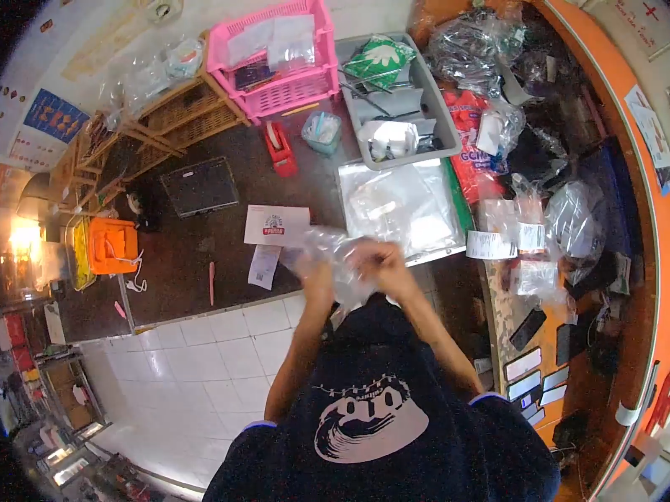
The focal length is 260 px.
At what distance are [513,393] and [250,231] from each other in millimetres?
1084

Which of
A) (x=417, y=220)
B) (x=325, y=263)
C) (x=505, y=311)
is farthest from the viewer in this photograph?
(x=505, y=311)

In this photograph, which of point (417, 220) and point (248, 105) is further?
point (248, 105)

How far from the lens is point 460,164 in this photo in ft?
2.217

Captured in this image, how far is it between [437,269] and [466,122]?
3.086 ft

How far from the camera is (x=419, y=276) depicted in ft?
4.734

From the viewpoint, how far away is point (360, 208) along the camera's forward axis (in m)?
0.695

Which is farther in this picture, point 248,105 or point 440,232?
point 248,105

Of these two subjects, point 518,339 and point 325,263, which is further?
point 518,339

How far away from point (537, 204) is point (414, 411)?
2.255 ft

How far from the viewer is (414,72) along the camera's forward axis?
2.240ft

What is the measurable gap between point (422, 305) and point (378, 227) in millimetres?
369

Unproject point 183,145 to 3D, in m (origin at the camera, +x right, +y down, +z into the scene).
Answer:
(-0.547, -0.367, 0.742)

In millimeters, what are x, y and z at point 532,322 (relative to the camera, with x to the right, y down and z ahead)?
(686, 257, 679)

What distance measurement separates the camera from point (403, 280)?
399 mm

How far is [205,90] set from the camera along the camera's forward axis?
23.41 inches

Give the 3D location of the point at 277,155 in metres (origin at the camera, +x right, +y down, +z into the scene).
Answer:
(-0.166, -0.270, 0.683)

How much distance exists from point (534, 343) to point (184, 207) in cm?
132.3

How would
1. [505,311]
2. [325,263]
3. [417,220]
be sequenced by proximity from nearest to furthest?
[325,263] < [417,220] < [505,311]

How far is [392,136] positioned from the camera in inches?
25.95

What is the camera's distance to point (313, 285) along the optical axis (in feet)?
1.406

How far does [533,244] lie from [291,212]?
721 mm

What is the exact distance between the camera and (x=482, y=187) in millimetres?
619
